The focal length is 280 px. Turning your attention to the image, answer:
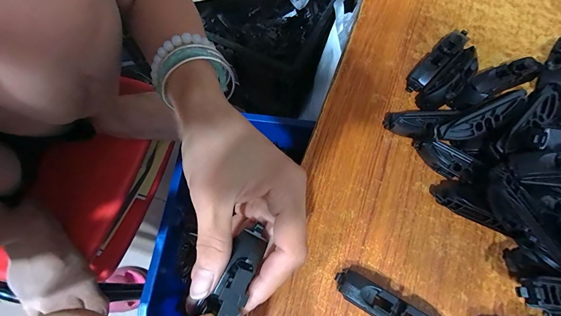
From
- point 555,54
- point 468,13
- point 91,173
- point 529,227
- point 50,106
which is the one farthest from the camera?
point 91,173

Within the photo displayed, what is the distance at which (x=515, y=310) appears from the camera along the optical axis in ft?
0.635

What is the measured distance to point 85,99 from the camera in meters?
0.259

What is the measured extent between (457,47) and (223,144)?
0.770 feet

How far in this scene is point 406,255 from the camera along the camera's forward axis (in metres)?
0.206

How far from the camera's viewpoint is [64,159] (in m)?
0.407

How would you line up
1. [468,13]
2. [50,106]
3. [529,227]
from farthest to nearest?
[468,13], [50,106], [529,227]

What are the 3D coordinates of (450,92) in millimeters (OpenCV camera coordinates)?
(143, -55, 237)

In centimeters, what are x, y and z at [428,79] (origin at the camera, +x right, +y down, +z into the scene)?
(13.0, -6.9, 24.8)

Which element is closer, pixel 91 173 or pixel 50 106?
pixel 50 106

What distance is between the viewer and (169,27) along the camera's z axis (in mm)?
260

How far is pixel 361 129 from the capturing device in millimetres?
243

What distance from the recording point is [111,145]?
44.3cm

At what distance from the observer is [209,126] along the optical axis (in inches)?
6.17

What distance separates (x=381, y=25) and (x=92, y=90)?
0.281m

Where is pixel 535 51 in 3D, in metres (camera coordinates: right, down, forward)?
(0.246, -0.102, 0.273)

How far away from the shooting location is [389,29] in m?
0.280

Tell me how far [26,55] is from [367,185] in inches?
9.37

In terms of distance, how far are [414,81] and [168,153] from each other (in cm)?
46.0

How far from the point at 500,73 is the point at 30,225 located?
53.3 centimetres

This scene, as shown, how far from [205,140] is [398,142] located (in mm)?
164

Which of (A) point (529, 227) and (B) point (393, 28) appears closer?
(A) point (529, 227)

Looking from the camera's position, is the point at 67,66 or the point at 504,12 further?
the point at 504,12
